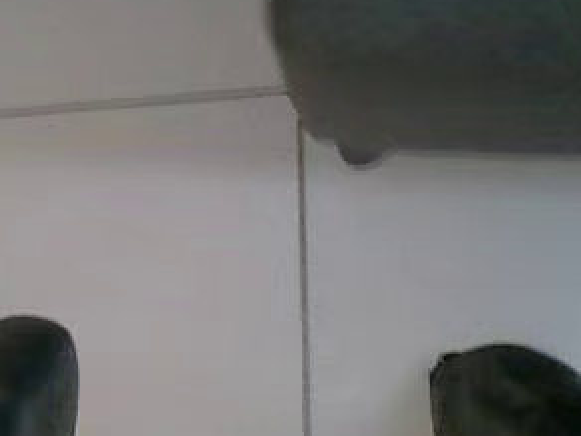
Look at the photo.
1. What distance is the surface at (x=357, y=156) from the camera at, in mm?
The surface at (x=357, y=156) sits about 649 millimetres away.
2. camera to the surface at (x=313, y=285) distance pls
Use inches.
Approximately 25.0 inches.
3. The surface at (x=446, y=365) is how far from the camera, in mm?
I'd say 102 millimetres.
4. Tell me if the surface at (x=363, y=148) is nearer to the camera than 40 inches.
yes
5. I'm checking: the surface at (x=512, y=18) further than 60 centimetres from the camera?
no
